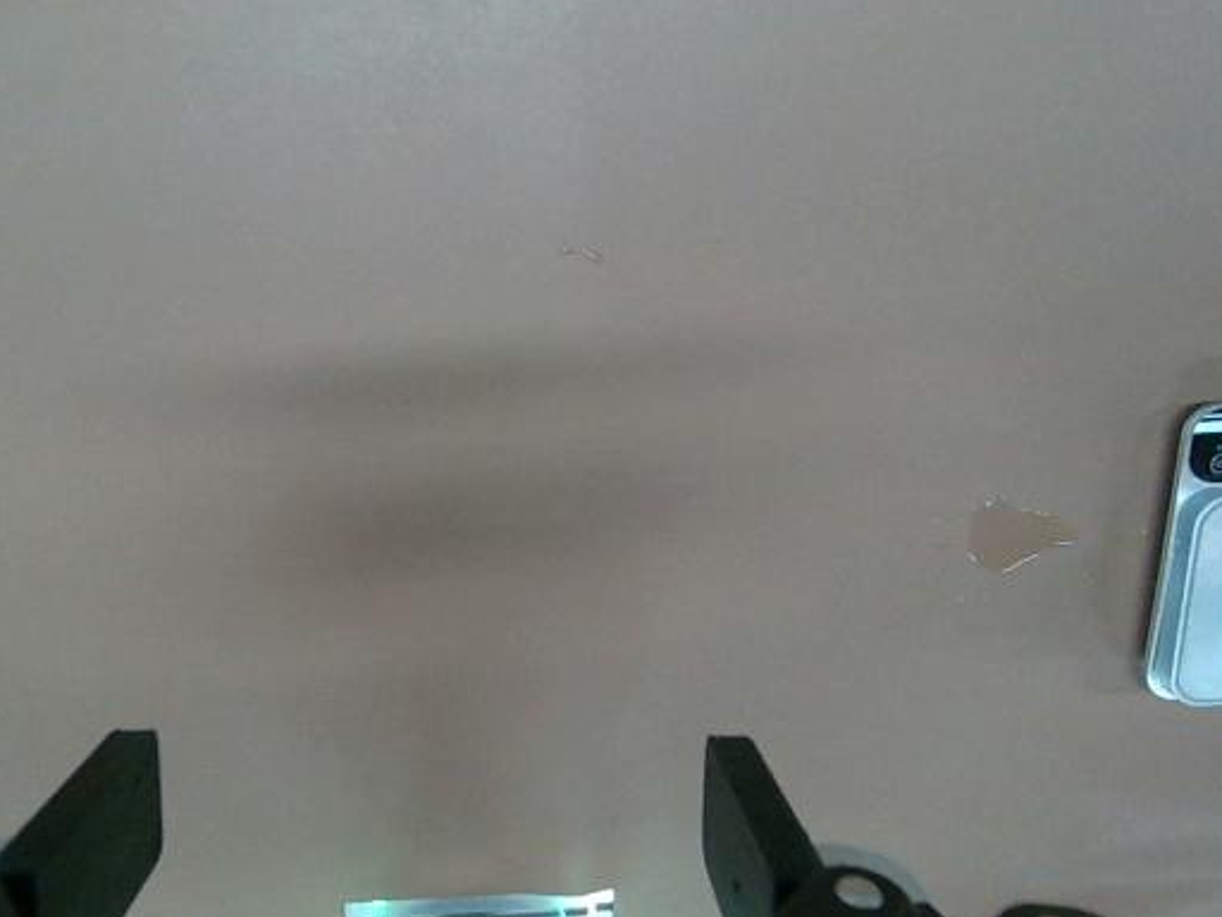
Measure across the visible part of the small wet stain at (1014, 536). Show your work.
True size ~ 7.1 cm
Edge pixels: (970, 536), (1077, 536)
Size in pixels = 1077 - 970 = 107 px
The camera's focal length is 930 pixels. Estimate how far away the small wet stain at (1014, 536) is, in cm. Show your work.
Depth = focal length * true size / size in pixels = 930 * 7.1 / 107 = 61.7 cm
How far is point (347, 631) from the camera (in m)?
0.61
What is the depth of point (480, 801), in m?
0.64
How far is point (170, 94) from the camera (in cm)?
51.4
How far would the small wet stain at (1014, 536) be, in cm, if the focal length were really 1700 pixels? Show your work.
Depth = focal length * true size / size in pixels = 1700 * 7.1 / 107 = 112.8 cm
